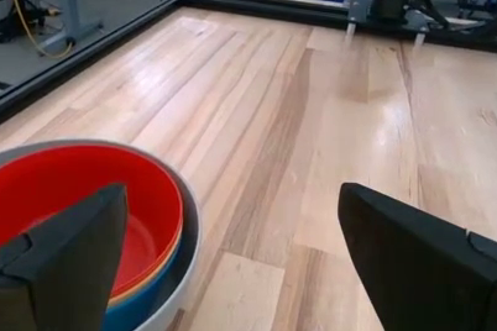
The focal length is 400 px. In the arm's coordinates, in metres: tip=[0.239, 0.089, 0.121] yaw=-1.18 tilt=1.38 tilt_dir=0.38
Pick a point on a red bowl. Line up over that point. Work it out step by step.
Red bowl: at (52, 178)
Spot straight below the gripper: below the image
Gap right in the image ≈ -0.102 m
Gap up in the image ≈ 0.122 m
Image right, in the arm's axes = (cos(yaw), sin(yaw)) = (cos(-1.18), sin(-1.18)) = (0.381, -0.925)
Image up, in the arm's axes = (-sin(yaw), cos(yaw)) = (0.925, 0.381)
Move = gap right · image right + gap up · image up = -0.102 · (0.381, -0.925) + 0.122 · (0.925, 0.381) = (0.074, 0.141) m
Goal = tip + move = (0.239, 0.089) + (0.074, 0.141) = (0.313, 0.230) m
Length of the move = √(0.074² + 0.141²) = 0.159 m
Lined up already (within 0.02 m)? 0.159 ≥ 0.02, so no
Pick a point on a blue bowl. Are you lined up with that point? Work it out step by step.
Blue bowl: at (126, 315)
Spot straight below the gripper: below the image
Gap right in the image ≈ -0.039 m
Gap up in the image ≈ 0.026 m
Image right, in the arm's axes = (cos(yaw), sin(yaw)) = (cos(-1.18), sin(-1.18)) = (0.381, -0.925)
Image up, in the arm's axes = (-sin(yaw), cos(yaw)) = (0.925, 0.381)
Move = gap right · image right + gap up · image up = -0.039 · (0.381, -0.925) + 0.026 · (0.925, 0.381) = (0.009, 0.046) m
Goal = tip + move = (0.239, 0.089) + (0.009, 0.046) = (0.248, 0.135) m
Length of the move = √(0.009² + 0.046²) = 0.047 m
Lined up (within 0.02 m)? 0.047 ≥ 0.02, so no
